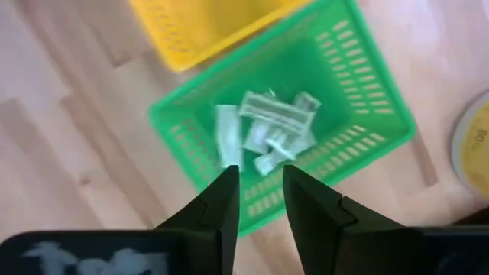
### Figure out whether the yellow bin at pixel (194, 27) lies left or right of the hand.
Left!

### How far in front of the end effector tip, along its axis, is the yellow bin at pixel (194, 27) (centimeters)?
Looks like 12.9 centimeters.

